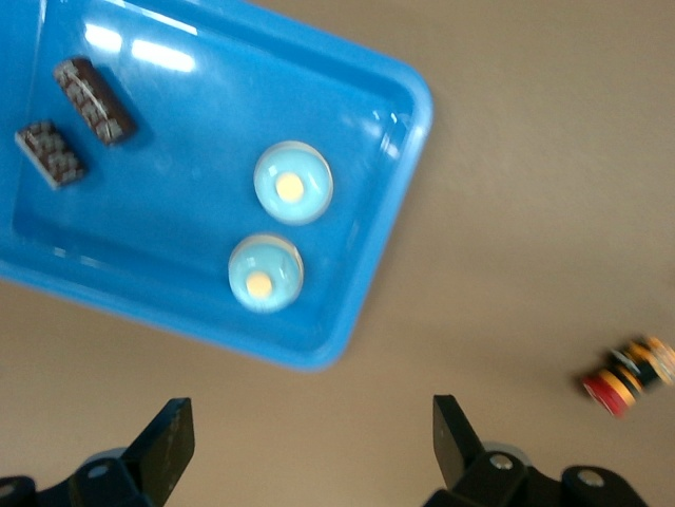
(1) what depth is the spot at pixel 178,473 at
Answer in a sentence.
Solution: The z-distance from the camera to the spot at pixel 178,473 is 136 millimetres.
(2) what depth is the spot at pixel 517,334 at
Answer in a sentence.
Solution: The z-distance from the camera to the spot at pixel 517,334 is 390 millimetres.
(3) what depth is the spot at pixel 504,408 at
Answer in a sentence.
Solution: The z-distance from the camera to the spot at pixel 504,408 is 412 millimetres.
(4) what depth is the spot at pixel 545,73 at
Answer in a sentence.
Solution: The z-distance from the camera to the spot at pixel 545,73 is 328 millimetres.
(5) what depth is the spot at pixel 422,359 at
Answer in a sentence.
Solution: The z-distance from the camera to the spot at pixel 422,359 is 397 millimetres.
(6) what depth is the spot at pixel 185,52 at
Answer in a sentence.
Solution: The z-distance from the camera to the spot at pixel 185,52 is 320 millimetres.
